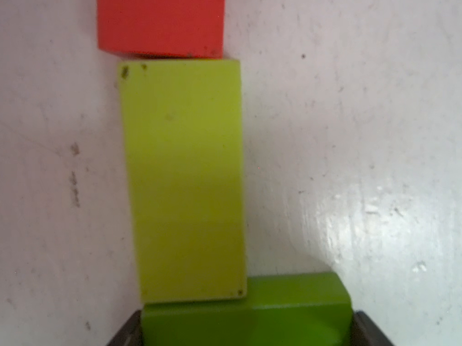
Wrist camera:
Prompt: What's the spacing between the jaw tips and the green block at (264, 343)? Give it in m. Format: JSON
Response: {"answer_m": 0.010}

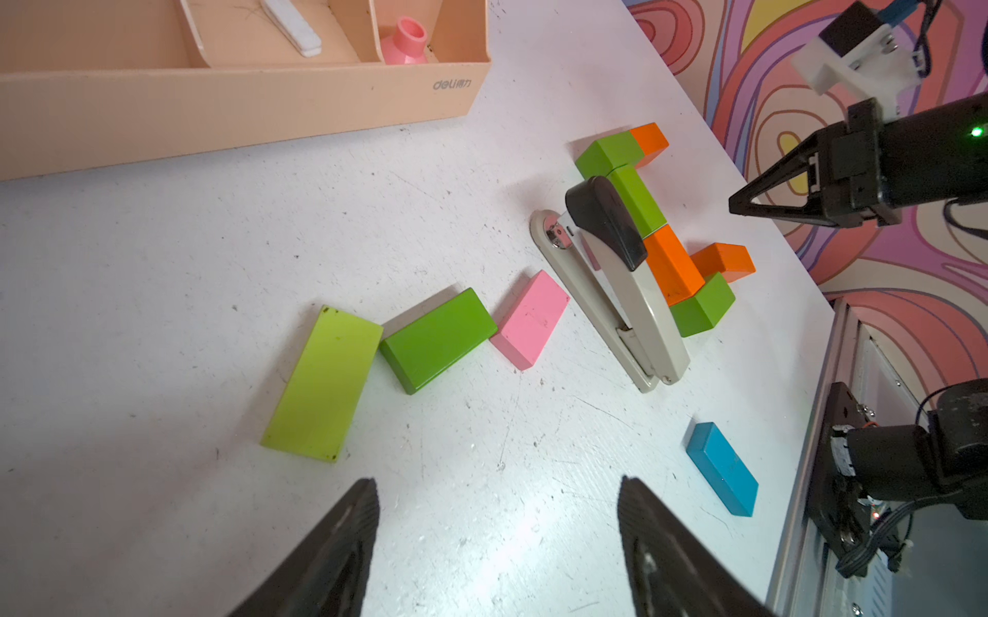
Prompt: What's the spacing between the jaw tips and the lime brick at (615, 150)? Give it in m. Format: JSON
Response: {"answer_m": 0.295}

